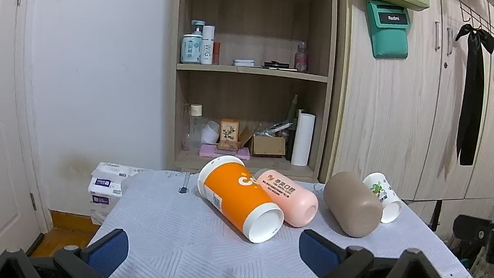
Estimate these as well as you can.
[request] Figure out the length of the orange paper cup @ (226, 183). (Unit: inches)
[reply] Estimated 6.0 inches.
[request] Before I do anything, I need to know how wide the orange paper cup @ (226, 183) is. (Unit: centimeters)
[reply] It's about 6.6 centimeters across.
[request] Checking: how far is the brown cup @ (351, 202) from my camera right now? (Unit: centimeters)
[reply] Approximately 36.2 centimeters.
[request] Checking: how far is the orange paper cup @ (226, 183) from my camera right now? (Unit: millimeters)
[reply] Roughly 396 millimeters from the viewpoint.
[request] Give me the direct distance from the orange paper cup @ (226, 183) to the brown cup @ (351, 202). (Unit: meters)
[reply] I get 0.194 meters.
